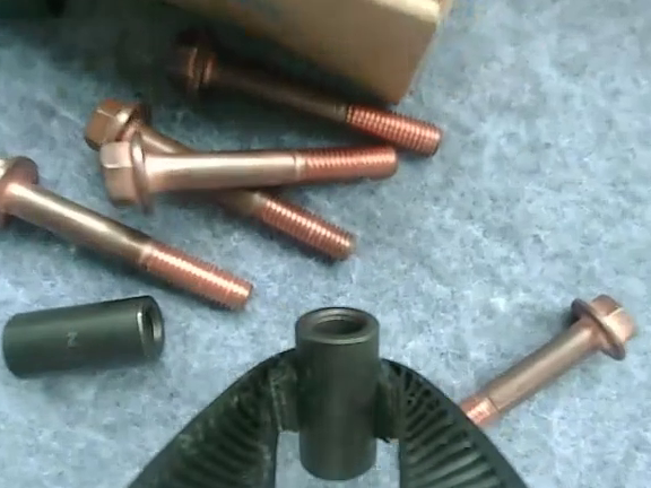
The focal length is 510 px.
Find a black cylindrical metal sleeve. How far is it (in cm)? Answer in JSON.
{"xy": [113, 332], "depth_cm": 12.7}
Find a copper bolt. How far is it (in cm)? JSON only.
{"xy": [604, 328], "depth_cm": 13.9}
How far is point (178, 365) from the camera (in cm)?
14.4
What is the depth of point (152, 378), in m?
0.143
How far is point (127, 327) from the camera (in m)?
0.128
